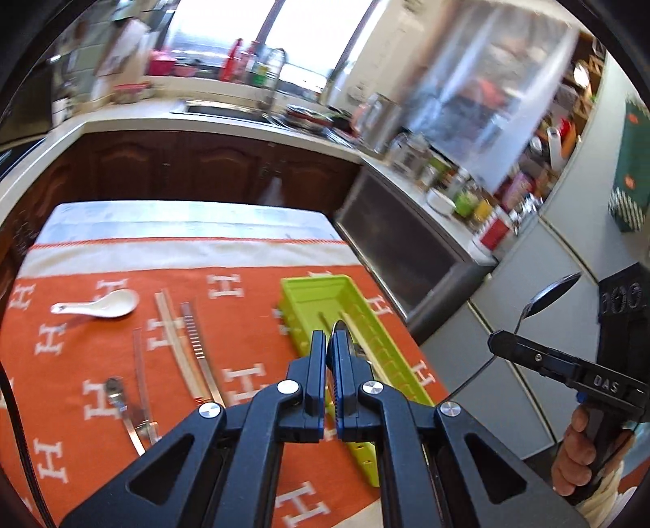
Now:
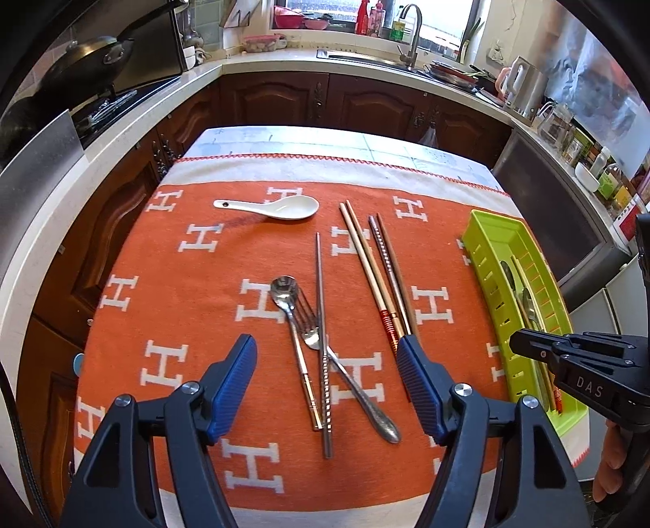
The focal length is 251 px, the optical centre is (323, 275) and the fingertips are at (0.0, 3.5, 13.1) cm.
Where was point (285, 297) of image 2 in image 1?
[116, 396]
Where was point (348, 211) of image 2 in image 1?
[164, 300]
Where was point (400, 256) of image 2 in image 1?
[212, 340]
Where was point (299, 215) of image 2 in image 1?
[120, 312]
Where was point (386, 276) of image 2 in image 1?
[197, 364]
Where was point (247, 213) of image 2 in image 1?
[79, 315]
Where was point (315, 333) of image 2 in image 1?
[144, 425]
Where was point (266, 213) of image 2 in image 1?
[94, 313]
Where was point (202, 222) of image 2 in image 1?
[50, 322]
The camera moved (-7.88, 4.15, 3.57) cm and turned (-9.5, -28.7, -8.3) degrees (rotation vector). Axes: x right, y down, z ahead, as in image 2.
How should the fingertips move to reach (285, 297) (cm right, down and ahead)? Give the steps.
Match in image 1: (116, 396)
Lens distortion: too large to triangulate
Estimated depth ~ 22.8 cm
Right of the camera = (x - centre x) * depth / focal length = (285 - 323) * 22.8 / 251 = -3.5 cm
Down from the camera = (y - centre y) * depth / focal length = (297 - 275) * 22.8 / 251 = 2.0 cm
From the fingertips = (right, down, depth) - fingertips = (-3.5, 2.0, 22.8) - (0.0, 3.5, 13.1) = (-3.5, -1.5, 9.7) cm
Between the fingers? no
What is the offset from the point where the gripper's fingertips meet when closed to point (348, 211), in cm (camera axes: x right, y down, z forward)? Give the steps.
Match in image 1: (164, 300)
Lens distortion: too large to triangulate
Estimated depth ~ 30.7 cm
Right of the camera ~ 3.1 cm
Down from the camera ~ -8.1 cm
From the fingertips = (right, down, depth) - fingertips = (3.1, -8.1, 30.7) - (0.0, 3.5, 13.1) = (3.1, -11.6, 17.6) cm
Between the fingers? no
